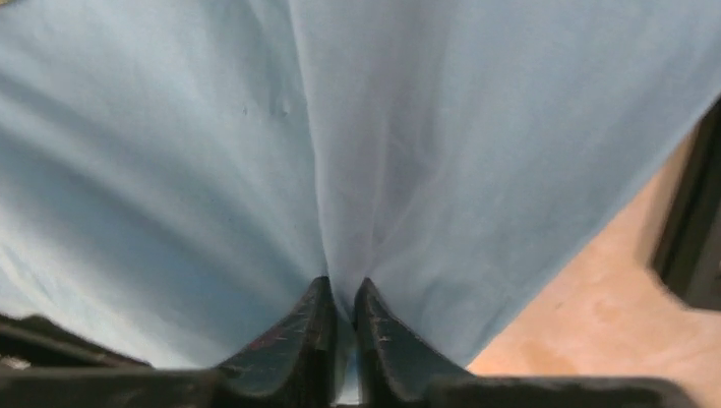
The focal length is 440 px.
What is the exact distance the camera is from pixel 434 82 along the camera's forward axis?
0.455 ft

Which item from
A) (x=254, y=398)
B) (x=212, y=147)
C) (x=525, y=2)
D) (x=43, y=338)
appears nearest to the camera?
(x=254, y=398)

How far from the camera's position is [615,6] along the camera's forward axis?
0.125 metres

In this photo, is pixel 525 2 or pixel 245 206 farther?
pixel 245 206

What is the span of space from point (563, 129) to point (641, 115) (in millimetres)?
22

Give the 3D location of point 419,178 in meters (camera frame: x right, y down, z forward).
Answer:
(0.019, -0.008, 0.146)

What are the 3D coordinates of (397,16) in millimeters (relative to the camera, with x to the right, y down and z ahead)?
(11, -56, 133)

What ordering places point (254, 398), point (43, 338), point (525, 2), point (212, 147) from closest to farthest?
point (254, 398) < point (525, 2) < point (212, 147) < point (43, 338)

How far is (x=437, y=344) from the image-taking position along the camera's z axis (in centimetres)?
16.0

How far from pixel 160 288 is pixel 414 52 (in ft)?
0.418

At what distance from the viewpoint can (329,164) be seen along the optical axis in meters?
0.145

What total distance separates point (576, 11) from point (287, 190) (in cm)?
10.4

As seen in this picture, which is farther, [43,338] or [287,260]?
[43,338]

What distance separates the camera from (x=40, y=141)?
0.534 ft

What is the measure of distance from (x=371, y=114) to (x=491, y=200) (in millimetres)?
48

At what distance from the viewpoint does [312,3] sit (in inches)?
5.25

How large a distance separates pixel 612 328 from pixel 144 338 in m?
0.181

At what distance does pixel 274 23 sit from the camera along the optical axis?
5.52 inches

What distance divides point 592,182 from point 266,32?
0.114 m

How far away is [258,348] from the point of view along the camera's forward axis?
84 mm

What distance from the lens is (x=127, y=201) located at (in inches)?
6.43

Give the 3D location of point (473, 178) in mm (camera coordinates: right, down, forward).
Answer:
(37, -8, 145)

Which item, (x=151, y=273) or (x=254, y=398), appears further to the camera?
(x=151, y=273)
